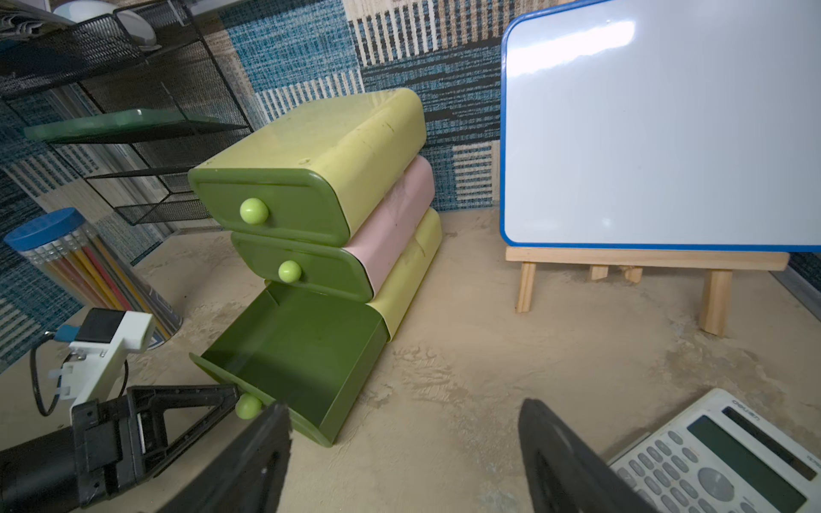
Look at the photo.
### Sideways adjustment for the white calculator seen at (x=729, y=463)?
right by 24.2 centimetres

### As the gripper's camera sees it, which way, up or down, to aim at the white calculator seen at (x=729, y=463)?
down

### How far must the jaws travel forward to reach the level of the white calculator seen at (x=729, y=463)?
6.7 centimetres

